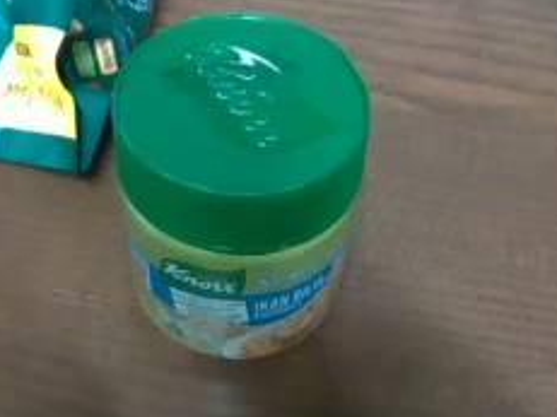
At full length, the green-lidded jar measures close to 99 millimeters.
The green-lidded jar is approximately 60 millimeters in width.
